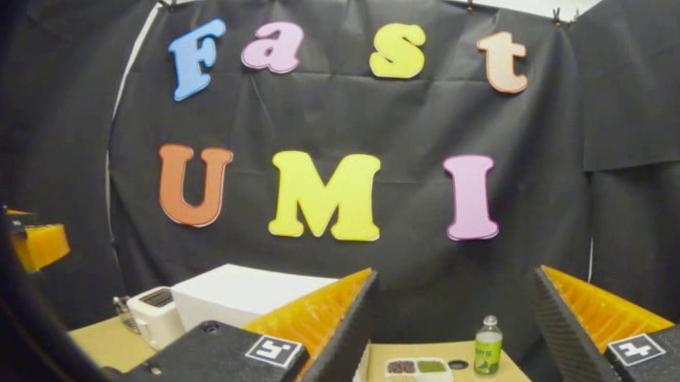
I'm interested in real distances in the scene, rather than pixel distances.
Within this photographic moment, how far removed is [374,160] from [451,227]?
1.107 feet

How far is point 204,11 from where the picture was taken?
3.088 feet

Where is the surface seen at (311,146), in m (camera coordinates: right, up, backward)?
(-0.095, 0.154, -0.975)

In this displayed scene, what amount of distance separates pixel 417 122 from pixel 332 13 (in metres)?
0.572

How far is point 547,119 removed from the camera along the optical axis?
2.845ft

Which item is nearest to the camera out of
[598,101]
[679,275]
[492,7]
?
[679,275]

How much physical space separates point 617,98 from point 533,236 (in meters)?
0.614

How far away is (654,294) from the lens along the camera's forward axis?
500 mm

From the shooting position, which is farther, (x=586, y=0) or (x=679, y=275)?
(x=586, y=0)

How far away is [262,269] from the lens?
3.174 feet

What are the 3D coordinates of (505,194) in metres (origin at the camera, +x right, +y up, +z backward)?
(0.520, -0.024, -0.879)

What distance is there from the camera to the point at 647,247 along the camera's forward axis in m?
0.551

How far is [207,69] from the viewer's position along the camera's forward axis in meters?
0.971

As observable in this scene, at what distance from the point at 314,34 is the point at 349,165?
1.826 ft

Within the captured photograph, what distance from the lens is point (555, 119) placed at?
86.0 cm

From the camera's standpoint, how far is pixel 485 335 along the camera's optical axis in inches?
23.55

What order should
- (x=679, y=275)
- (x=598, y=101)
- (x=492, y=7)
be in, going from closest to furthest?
(x=679, y=275), (x=598, y=101), (x=492, y=7)

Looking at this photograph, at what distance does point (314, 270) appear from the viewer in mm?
958

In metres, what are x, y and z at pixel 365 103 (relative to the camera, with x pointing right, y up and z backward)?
(0.075, 0.317, -0.956)

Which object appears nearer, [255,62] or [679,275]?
[679,275]

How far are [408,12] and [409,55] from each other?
22.6 centimetres

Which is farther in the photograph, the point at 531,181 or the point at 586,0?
the point at 586,0

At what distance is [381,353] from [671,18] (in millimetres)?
1447
